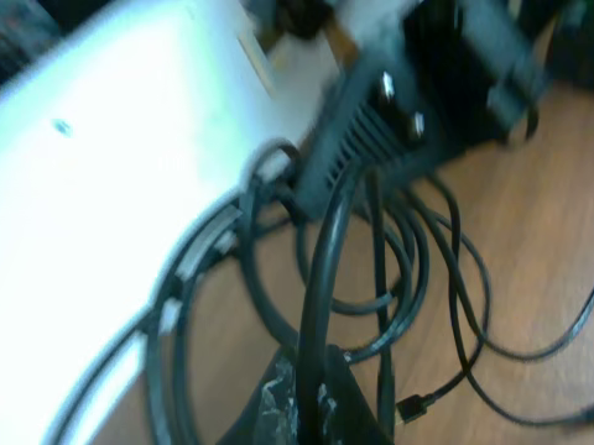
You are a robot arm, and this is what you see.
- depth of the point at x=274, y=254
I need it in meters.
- It's roughly 0.702 m from the lens.
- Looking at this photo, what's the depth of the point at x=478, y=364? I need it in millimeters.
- Depth: 437 mm.
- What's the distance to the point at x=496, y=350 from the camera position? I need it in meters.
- Maybe 0.437 m.
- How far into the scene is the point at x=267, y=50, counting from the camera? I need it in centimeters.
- Maybe 77.4 cm.
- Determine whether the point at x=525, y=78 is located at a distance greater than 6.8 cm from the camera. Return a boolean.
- true
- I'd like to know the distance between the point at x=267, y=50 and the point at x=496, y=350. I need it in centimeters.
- ~64.6 cm
